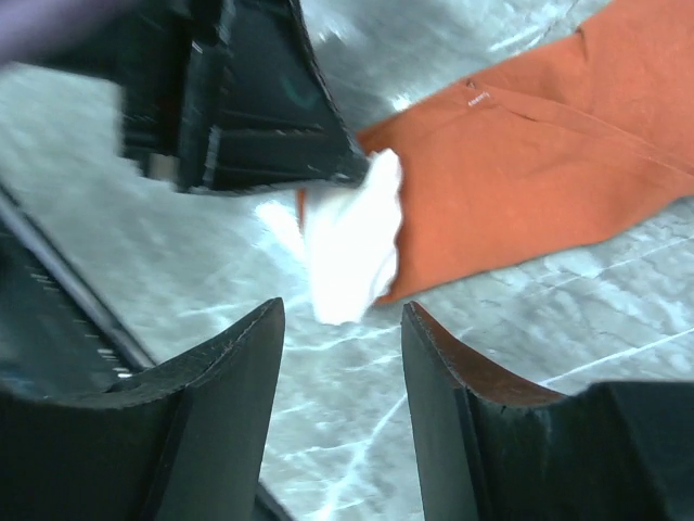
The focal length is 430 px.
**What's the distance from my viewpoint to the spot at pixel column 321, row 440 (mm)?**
~233mm

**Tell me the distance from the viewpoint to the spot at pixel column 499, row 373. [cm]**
~8.4cm

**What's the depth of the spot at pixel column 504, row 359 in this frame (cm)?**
~21.0cm

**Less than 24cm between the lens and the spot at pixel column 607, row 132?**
Yes

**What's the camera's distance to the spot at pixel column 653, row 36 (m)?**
~0.179m

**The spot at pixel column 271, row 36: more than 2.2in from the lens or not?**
Yes

